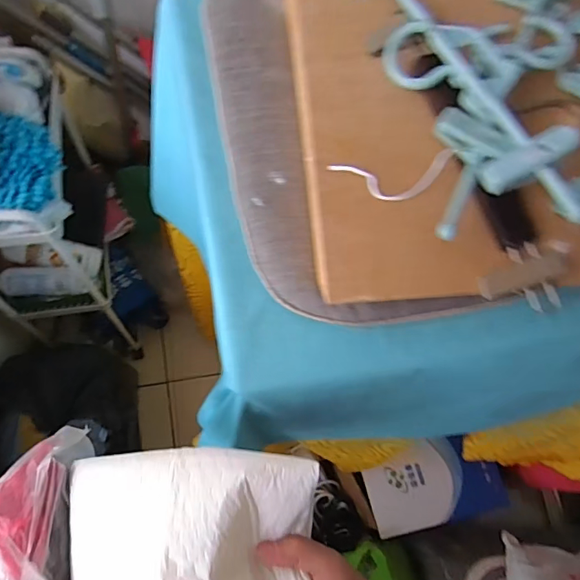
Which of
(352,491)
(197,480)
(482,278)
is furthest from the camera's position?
(352,491)

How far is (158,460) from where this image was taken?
34.1 cm

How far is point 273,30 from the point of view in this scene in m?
0.532

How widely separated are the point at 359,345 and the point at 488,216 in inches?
5.92

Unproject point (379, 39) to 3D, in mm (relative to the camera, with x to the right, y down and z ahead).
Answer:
(80, -223, 477)

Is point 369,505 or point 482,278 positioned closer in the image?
point 482,278

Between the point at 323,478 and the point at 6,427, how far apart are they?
2.134ft

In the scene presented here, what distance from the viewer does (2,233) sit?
0.706 metres

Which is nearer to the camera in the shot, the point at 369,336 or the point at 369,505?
the point at 369,336

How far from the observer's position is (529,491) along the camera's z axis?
1.140 m

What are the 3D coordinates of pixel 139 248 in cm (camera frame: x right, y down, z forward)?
(-36.1, -8.9, 115.7)

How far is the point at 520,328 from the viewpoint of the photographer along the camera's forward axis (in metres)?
0.450

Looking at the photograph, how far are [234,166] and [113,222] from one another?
0.603 metres

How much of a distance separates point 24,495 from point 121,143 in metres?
0.864

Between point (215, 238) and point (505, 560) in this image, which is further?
point (505, 560)

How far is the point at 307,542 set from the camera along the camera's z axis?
32.6 cm

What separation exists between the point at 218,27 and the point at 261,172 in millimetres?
181

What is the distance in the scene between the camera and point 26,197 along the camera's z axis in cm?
69.2

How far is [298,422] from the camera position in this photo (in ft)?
1.631

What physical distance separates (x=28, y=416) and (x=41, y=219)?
0.390m

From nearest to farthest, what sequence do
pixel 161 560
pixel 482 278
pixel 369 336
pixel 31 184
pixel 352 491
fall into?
1. pixel 161 560
2. pixel 482 278
3. pixel 369 336
4. pixel 31 184
5. pixel 352 491

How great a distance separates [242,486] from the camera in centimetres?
31.7

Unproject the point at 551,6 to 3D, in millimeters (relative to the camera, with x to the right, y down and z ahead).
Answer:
(242, -257, 496)
